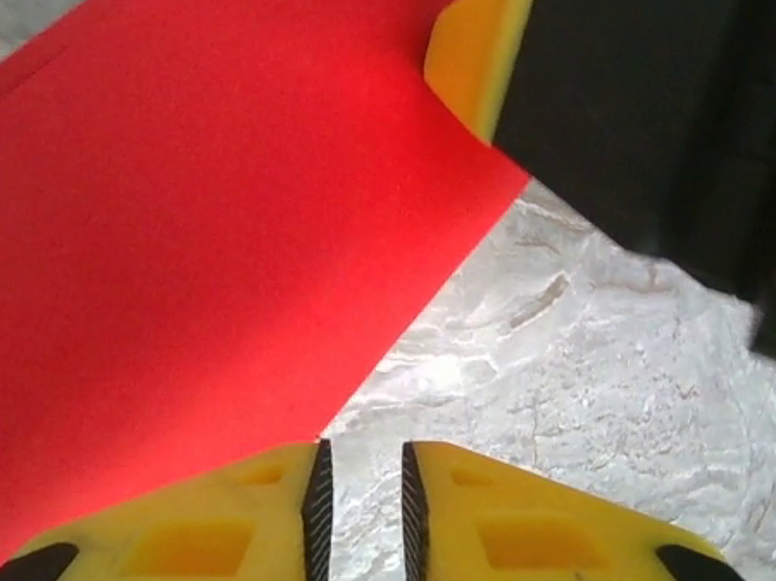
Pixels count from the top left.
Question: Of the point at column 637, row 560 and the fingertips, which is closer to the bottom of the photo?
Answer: The point at column 637, row 560 is closer to the bottom edge than the fingertips.

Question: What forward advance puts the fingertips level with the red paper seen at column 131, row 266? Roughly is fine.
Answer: Around 4 cm forward.

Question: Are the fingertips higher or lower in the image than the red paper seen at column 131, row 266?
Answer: The fingertips are lower in the image.

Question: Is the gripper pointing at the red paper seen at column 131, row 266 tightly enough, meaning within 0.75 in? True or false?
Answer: false

